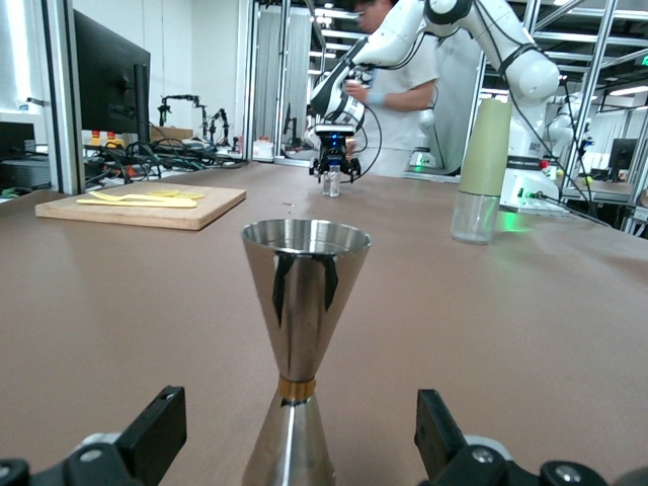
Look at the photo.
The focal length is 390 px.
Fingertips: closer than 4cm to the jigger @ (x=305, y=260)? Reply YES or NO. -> NO
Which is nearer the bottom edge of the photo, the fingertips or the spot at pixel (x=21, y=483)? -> the spot at pixel (x=21, y=483)
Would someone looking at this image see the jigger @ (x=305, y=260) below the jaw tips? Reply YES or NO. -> NO
